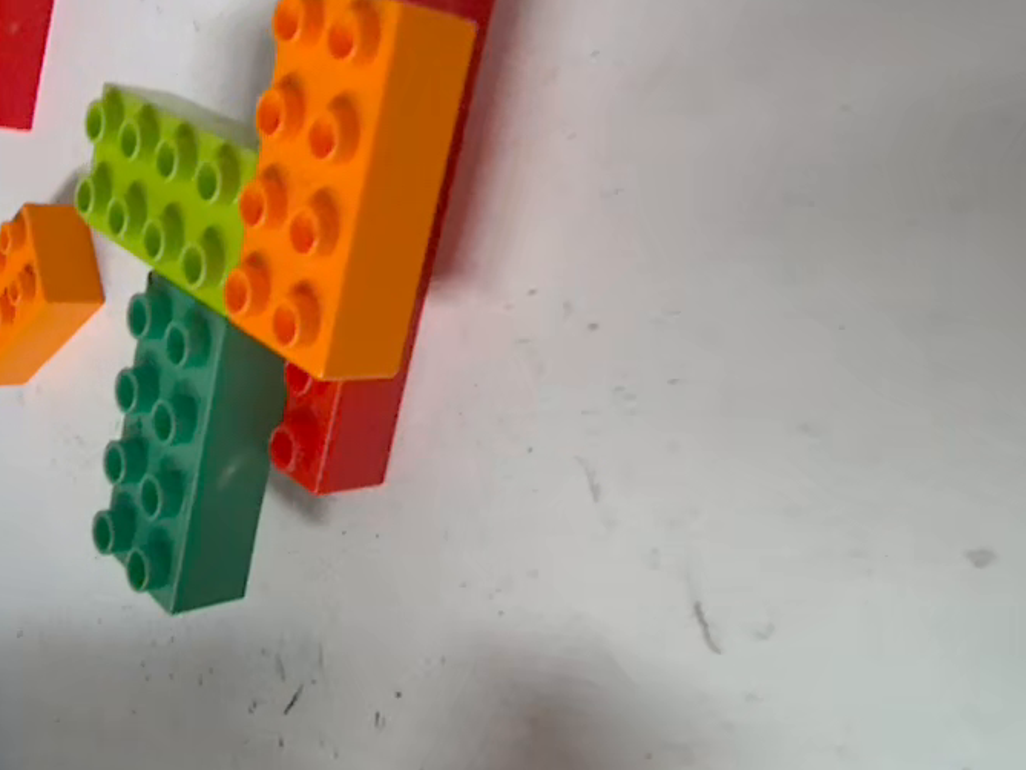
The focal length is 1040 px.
### If someone at the camera is told to take the rightmost of the two, which do they pick, the orange brick at <371, 57> or the green brick at <198, 390>?
The orange brick

### If the camera image is displayed rotated a half-turn, which side, right or left, would the green brick at <198, 390> be on relative to the orange brick at <371, 57>?
Right

